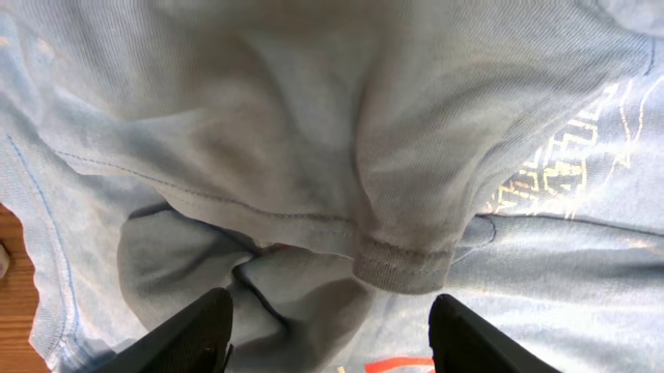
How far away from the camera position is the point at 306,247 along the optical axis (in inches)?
6.00

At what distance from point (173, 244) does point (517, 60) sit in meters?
0.159

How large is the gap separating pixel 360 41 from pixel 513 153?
0.066 meters

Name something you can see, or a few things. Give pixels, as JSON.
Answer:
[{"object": "bunched hem", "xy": [399, 263]}]

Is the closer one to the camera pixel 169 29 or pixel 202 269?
pixel 169 29

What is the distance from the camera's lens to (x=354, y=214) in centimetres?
14.1

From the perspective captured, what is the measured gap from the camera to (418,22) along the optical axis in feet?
0.337

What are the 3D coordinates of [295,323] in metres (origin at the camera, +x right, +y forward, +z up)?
(-0.018, 0.161, -0.065)

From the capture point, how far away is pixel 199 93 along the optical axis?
12.7 cm

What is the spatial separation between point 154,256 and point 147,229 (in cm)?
1.3

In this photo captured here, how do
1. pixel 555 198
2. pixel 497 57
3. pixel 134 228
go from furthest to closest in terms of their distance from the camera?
pixel 134 228 → pixel 555 198 → pixel 497 57

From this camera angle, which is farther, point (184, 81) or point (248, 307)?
point (248, 307)

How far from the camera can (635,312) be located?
0.499ft

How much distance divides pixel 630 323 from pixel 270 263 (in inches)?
6.71

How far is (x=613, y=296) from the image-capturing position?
14.9 cm

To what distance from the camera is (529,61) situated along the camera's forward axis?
0.107 m

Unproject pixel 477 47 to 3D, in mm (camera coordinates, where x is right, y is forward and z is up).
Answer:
(46, 106, 44)

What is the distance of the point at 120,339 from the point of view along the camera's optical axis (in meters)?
0.209
